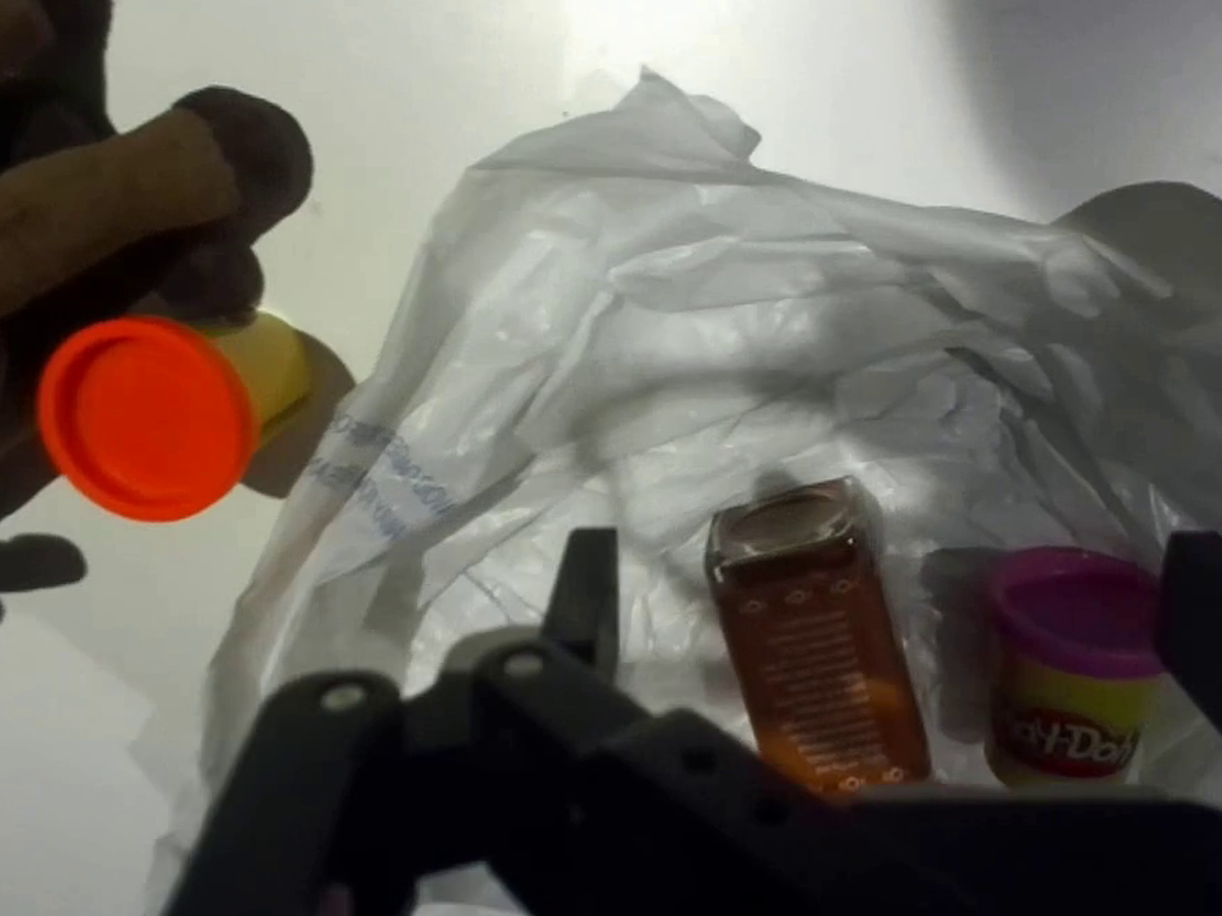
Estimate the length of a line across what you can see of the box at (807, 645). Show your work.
Real span ~ 4.2 cm
Edge pixels: (733, 664), (892, 624)
Apparent span = sqrt((892 - 733)**2 + (664 - 624)**2) = 164 px
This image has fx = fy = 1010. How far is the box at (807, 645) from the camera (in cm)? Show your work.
Distance from the camera = focal length * real span / apparent span = 1010 * 4.2 / 164 = 25.9 cm
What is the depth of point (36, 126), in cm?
26.6
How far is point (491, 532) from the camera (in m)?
0.294
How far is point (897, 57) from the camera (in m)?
0.257
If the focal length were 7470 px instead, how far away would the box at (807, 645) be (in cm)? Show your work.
Distance from the camera = focal length * real span / apparent span = 7470 * 4.2 / 164 = 191.3 cm
